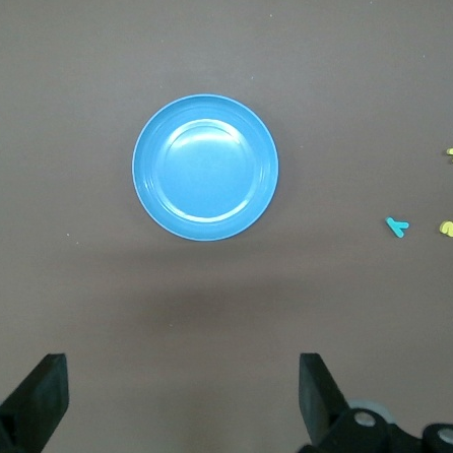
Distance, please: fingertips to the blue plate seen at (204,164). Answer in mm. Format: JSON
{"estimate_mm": 405}
